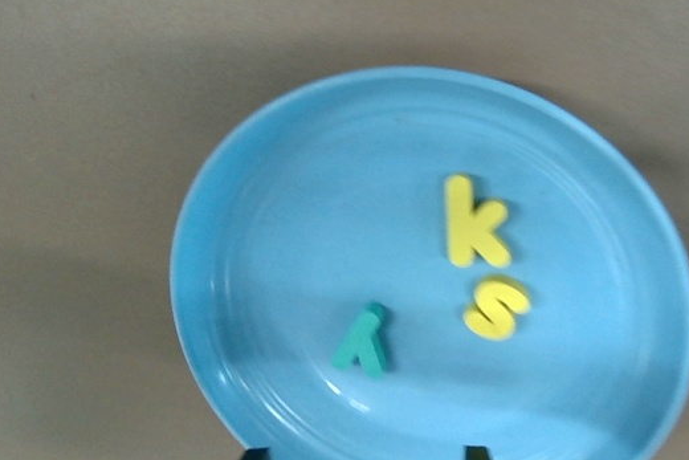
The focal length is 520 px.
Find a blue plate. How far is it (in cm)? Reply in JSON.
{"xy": [304, 218], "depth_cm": 19.8}
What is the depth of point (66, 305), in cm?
25.4
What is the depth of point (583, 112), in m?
0.169
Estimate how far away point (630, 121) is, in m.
0.167
